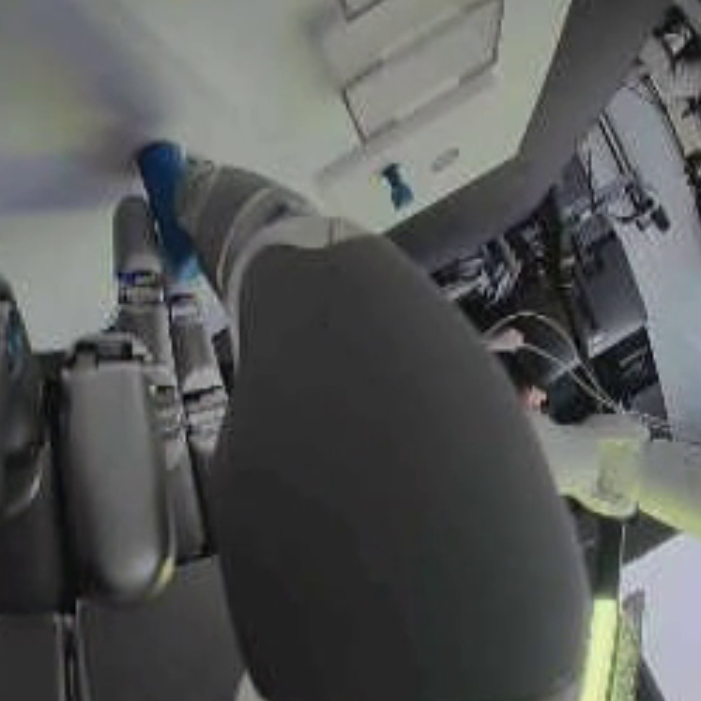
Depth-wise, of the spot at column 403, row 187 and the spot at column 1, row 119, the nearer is the spot at column 1, row 119.
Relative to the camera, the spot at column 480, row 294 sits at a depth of 172 cm.
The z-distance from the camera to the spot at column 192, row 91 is 11 cm.
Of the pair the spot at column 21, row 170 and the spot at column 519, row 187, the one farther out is the spot at column 519, row 187.
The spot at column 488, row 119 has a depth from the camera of 24 cm.
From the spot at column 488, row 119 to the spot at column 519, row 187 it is 27 cm.
